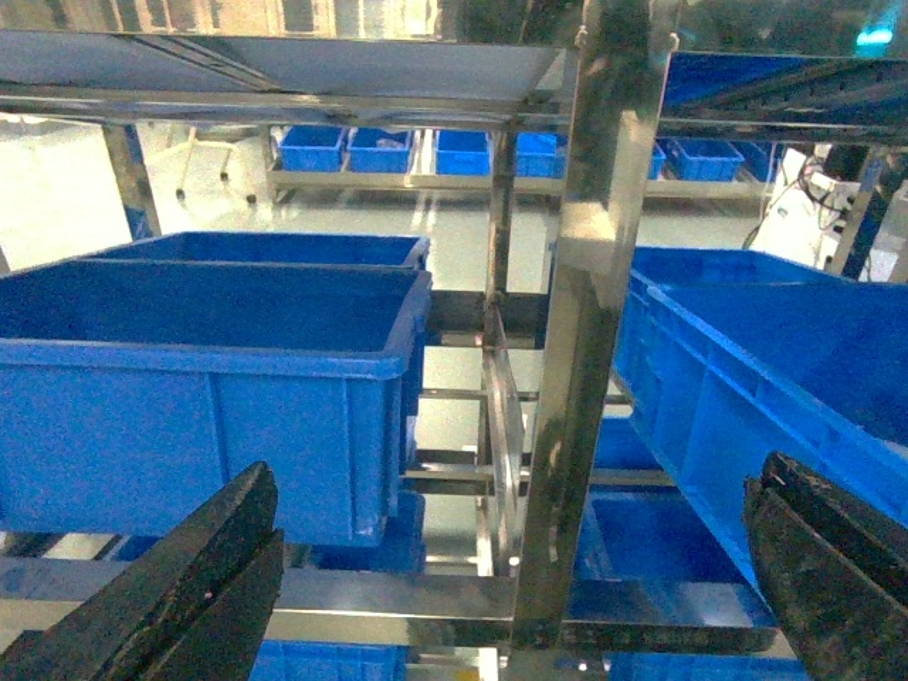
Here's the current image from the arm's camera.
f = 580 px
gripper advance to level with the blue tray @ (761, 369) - 26.7 centimetres.
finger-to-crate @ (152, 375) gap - 38.9 centimetres.
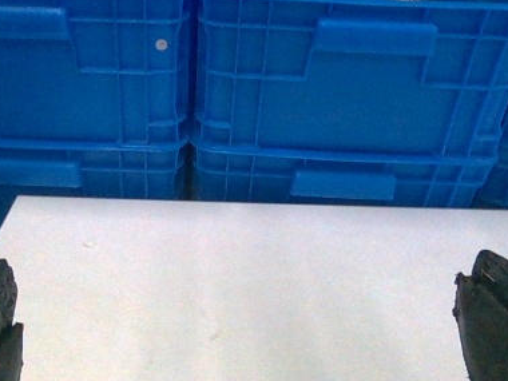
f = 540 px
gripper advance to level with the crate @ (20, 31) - 38.7 centimetres.
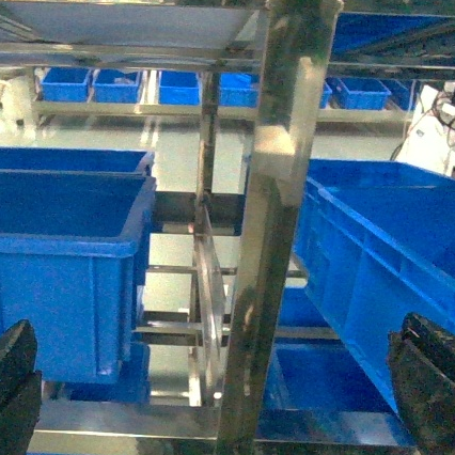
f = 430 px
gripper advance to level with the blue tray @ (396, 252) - 28.2 centimetres.
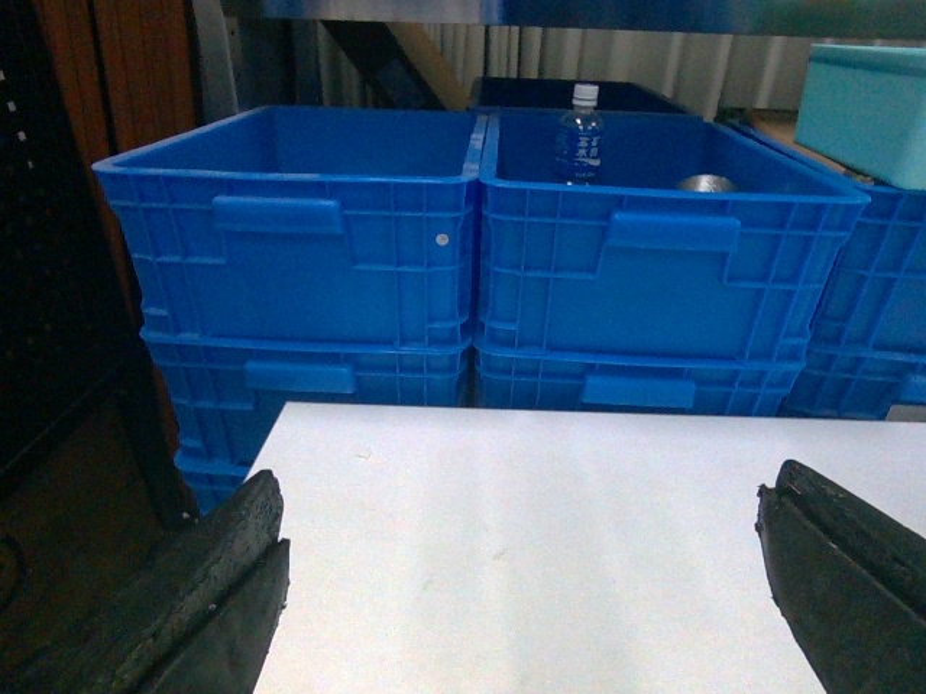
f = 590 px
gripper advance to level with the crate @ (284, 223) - 38.8 centimetres.
